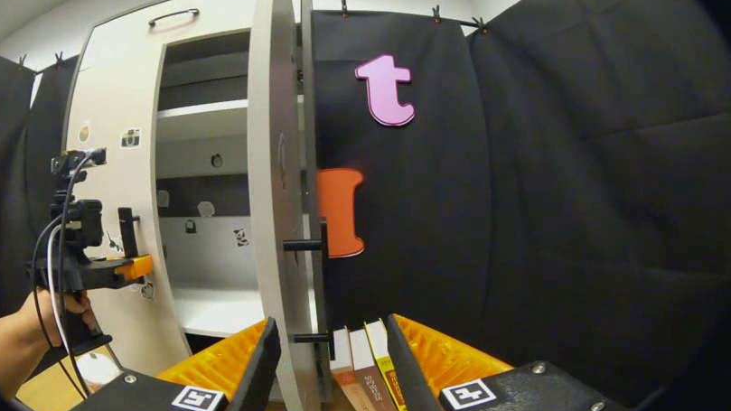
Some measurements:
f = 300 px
Compute the depth of pixel <215, 210> in camera coordinates.
a: 1.456 meters b: 0.720 meters c: 0.176 meters d: 0.356 meters
Answer: b: 0.720 meters
What depth does the camera see pixel <440, 322> at?
a: 4.015 meters b: 0.911 meters c: 1.912 meters
Answer: b: 0.911 meters
Which is at a greater distance from the camera, pixel <482, 163> or pixel <167, 56>?
a: pixel <167, 56> b: pixel <482, 163>
Answer: b: pixel <482, 163>
What is the Euclidean distance between pixel <482, 163> and pixel <530, 207>?
a: 0.118 meters b: 0.238 meters
Answer: b: 0.238 meters
What's the range from the camera to pixel <488, 362>?
a: 0.093 meters b: 0.168 meters
Answer: a: 0.093 meters
Tell me if pixel <223, 319> is beyond 0.93 meters from the camera.
a: Yes b: No
Answer: b: No
How far does pixel <530, 207> lie from the point of view of this shot?
a: 1.697 meters b: 0.790 meters c: 3.646 meters
Answer: b: 0.790 meters
Using depth, how far is pixel <223, 319> from pixel <440, 322>?
a: 0.708 meters b: 1.426 meters
Answer: a: 0.708 meters
